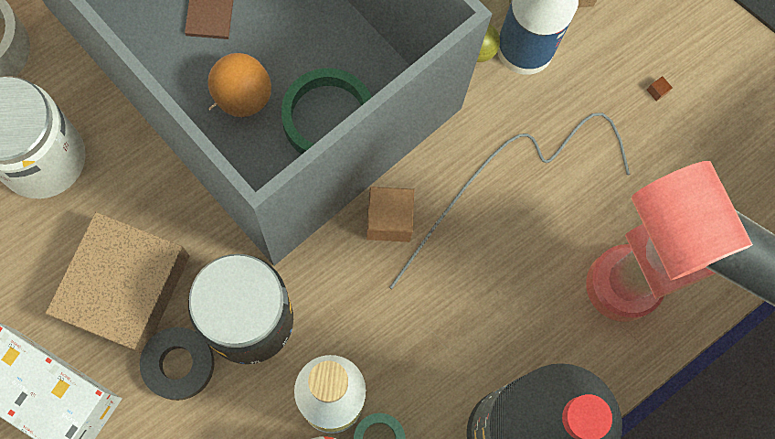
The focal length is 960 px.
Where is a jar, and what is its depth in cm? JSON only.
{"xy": [241, 308], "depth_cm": 83.2}
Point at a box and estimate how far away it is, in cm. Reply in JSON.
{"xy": [119, 283], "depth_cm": 91.0}
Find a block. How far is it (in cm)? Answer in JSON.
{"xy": [390, 214], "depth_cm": 94.0}
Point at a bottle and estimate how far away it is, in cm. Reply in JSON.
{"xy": [330, 393], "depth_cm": 71.0}
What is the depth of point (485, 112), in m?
1.019
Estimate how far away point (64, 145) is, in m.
0.913
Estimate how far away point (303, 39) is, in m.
1.028
